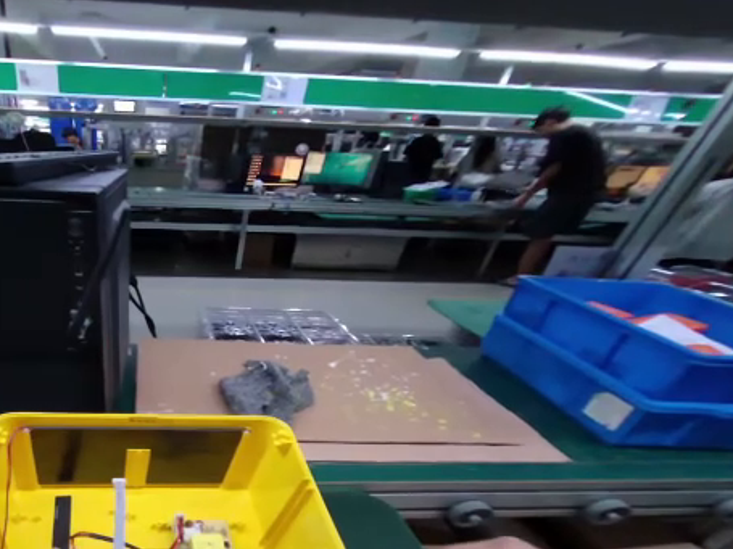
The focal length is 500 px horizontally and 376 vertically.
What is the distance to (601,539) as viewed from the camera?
2.739ft

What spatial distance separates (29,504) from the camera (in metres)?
0.330

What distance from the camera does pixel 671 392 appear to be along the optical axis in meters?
0.748

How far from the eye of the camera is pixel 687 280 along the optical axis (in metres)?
2.106

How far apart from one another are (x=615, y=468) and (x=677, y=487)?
9.2 centimetres

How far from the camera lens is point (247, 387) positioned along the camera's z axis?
650 millimetres

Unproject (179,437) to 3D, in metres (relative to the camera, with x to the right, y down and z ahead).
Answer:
(-0.171, 0.205, 0.457)

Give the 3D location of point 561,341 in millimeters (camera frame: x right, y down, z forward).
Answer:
(271, 141, 895)

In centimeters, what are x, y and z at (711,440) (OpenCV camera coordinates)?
(42.1, 29.0, 79.3)

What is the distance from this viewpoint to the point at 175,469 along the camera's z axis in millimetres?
429

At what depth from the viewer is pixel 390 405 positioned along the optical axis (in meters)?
0.737

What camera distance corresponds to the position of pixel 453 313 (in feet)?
8.461

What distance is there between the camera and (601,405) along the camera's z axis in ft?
2.680
